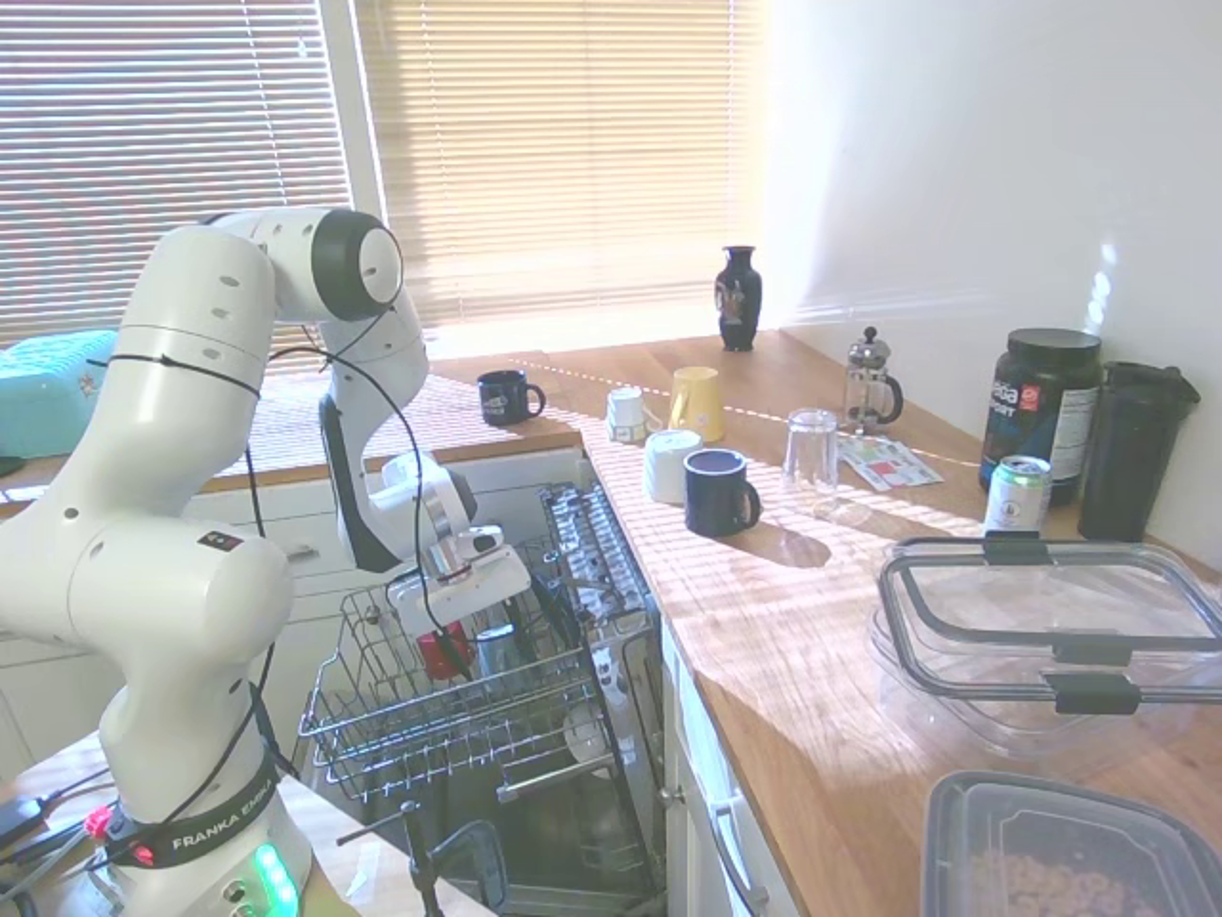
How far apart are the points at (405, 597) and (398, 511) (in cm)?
18.7
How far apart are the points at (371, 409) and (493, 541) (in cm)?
31.1
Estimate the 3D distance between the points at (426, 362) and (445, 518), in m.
0.218
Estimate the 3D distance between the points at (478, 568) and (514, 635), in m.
0.119
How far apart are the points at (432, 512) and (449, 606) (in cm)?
19.5
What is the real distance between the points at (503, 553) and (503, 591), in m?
0.060
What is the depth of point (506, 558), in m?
1.116
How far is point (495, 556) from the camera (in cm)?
111.1
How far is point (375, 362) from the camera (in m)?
0.835
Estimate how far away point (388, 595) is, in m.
1.105
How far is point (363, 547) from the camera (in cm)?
94.4
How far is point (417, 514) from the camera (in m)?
0.973
